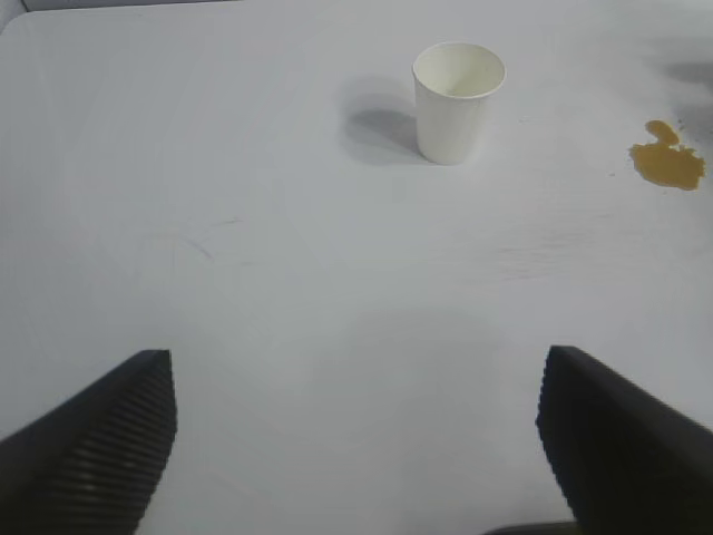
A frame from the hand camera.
(1) what is distance of the surface at (538,336) to the camera
Use millimetres.
Solution: 409
(2) I need to know: is the surface at (402,212) nearer the camera than the surface at (617,392) is? True or false?
Solution: false
(3) Tell me the distance from the camera to the surface at (252,469). Use millimetres.
Solution: 358
(4) depth from camera for the surface at (389,305)
Use millimetres.
Solution: 424
(5) Tell me how far into the scene the surface at (352,242) sits, measured from the camera. Use millimetres.
Solution: 458
(6) How far is the surface at (253,149) from me, looking through this camera, in millimetres?
Solution: 519
(7) What's the straight distance from the surface at (389,305) over to the surface at (617,392), in millimetres?
Solution: 327
